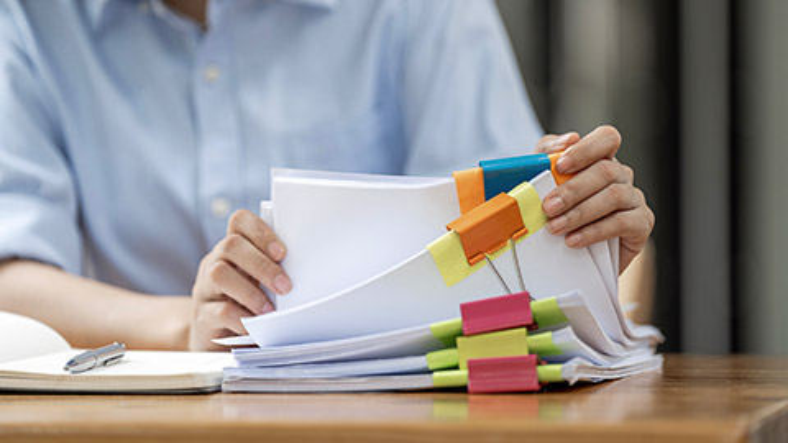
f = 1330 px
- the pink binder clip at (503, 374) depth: 78.0 centimeters
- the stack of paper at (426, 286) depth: 82.0 centimeters
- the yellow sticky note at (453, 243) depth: 81.3 centimeters
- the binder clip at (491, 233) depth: 81.3 centimeters
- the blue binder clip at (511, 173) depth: 82.9 centimeters
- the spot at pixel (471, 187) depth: 82.5 centimeters
